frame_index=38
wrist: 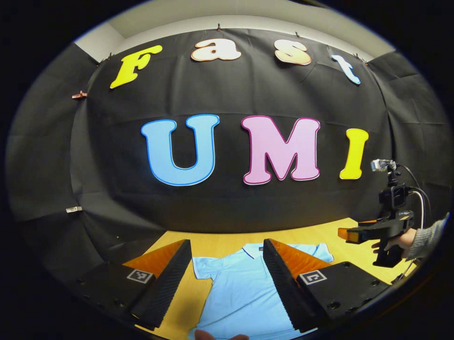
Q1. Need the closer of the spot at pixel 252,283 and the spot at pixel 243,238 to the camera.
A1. The spot at pixel 252,283.

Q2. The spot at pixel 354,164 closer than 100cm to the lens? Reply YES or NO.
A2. YES.

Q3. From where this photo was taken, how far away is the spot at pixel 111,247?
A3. 53.2cm.

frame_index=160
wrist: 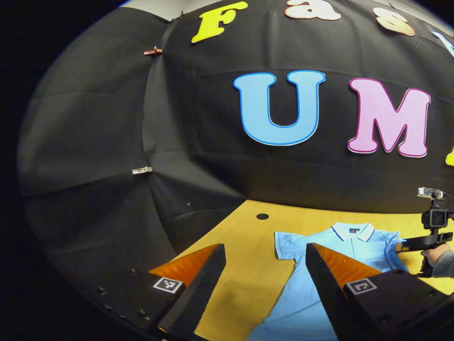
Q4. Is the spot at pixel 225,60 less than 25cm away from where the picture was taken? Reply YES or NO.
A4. NO.

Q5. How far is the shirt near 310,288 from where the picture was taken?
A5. 28.1cm.

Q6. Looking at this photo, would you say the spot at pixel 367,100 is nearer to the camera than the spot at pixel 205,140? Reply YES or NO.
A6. YES.

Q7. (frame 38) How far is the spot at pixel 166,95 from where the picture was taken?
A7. 56.6cm.

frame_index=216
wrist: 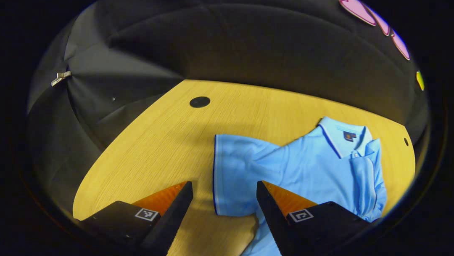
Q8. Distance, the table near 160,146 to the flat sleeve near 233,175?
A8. 14.7cm.

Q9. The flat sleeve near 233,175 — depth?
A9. 18.1cm.

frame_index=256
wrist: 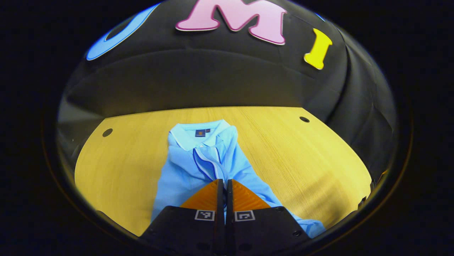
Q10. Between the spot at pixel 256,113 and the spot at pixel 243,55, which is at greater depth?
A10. The spot at pixel 256,113.

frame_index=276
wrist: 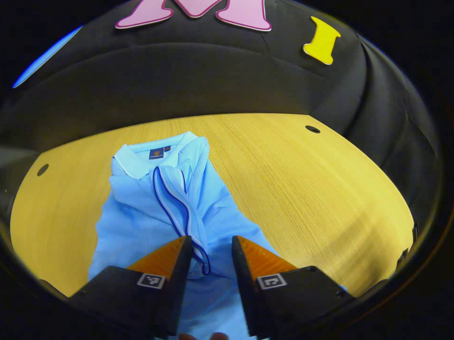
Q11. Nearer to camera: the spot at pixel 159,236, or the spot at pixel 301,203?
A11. The spot at pixel 159,236.

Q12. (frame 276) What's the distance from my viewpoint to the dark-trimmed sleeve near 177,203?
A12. 16.4cm.

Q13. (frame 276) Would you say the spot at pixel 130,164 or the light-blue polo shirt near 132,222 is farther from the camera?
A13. The spot at pixel 130,164.

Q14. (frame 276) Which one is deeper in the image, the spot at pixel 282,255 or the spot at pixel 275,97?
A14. The spot at pixel 275,97.

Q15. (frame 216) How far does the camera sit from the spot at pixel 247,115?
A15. 28.4cm.

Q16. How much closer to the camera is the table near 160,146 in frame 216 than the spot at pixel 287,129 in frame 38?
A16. 34.6cm.

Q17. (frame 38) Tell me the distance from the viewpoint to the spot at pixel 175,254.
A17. 10.7cm.

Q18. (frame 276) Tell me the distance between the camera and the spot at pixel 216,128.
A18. 34.1cm.

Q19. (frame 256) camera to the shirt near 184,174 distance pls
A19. 19.4cm.

